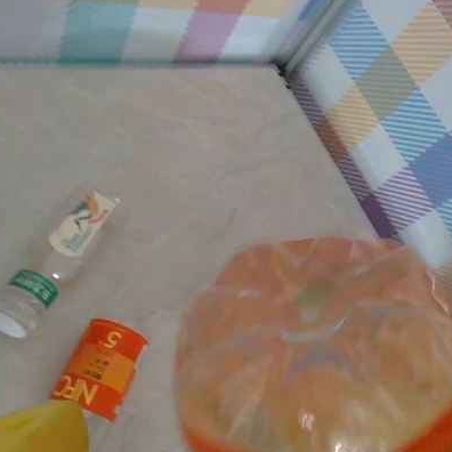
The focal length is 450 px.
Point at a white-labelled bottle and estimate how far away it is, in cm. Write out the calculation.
Location: (63, 248)
Edge pixels: (0, 331), (105, 192)
Size in the image = sqrt((105 - 0)^2 + (331 - 192)^2) = 174 px
Actual size: about 15.8 cm
Distance = focal length * actual size / size in the image = 450 * 15.8 / 174 = 40.9 cm
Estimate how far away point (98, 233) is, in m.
0.434
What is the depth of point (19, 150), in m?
0.485
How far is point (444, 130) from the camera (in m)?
0.698
